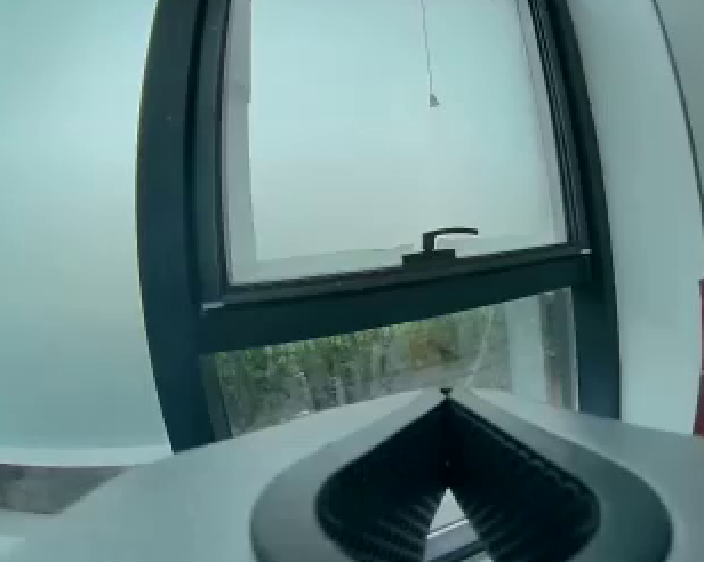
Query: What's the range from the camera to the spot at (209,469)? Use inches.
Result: 3.0
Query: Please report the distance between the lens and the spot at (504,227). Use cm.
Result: 75.6
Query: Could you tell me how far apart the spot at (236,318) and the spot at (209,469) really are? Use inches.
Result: 21.4
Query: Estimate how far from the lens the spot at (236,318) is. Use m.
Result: 0.594
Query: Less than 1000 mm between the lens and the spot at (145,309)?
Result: yep
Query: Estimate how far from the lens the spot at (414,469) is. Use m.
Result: 0.096
